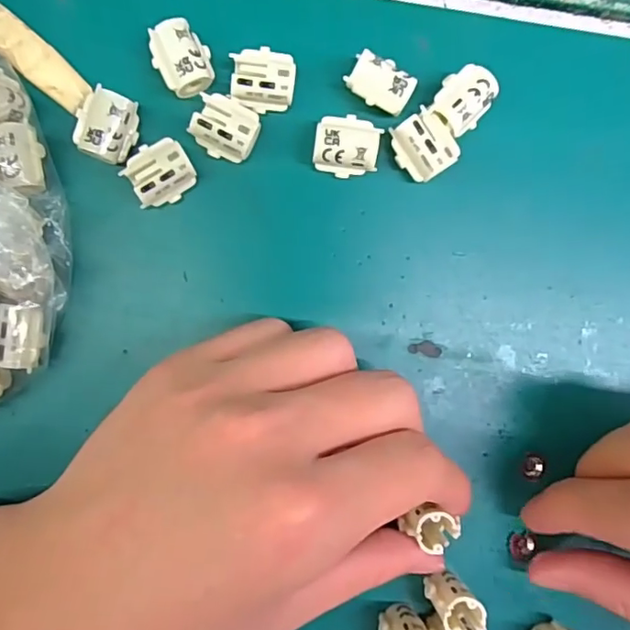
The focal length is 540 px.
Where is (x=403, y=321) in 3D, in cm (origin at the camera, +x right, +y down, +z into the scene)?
(3.2, 0.2, 20.4)

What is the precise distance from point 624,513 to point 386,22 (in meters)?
0.177

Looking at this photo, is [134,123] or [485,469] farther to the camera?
[485,469]

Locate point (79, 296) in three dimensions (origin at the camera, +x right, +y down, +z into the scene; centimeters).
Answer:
(-8.5, -0.7, 19.1)

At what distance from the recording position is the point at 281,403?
0.491 ft

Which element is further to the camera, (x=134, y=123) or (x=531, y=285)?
(x=531, y=285)

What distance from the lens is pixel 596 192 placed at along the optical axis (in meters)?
0.210

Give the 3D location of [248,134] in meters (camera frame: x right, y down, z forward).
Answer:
(-0.023, -0.061, 0.183)

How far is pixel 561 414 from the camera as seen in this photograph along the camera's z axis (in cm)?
21.2

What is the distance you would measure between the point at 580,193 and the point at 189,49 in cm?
15.0

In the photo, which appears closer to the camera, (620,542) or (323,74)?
(620,542)

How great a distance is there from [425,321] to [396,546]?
7.8 centimetres

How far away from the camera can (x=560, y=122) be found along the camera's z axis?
0.207 metres

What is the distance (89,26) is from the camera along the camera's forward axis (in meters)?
0.185

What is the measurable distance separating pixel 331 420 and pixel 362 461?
0.014 meters

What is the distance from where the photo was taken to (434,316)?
205mm

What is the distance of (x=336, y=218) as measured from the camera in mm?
199

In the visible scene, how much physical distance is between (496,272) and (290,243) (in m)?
0.077

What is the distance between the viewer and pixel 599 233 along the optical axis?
210 millimetres

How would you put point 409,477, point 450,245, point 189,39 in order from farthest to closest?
point 450,245
point 189,39
point 409,477

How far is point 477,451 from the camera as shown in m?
0.208

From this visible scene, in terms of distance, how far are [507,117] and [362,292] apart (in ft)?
0.270

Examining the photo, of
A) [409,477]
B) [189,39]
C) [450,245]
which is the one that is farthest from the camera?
[450,245]
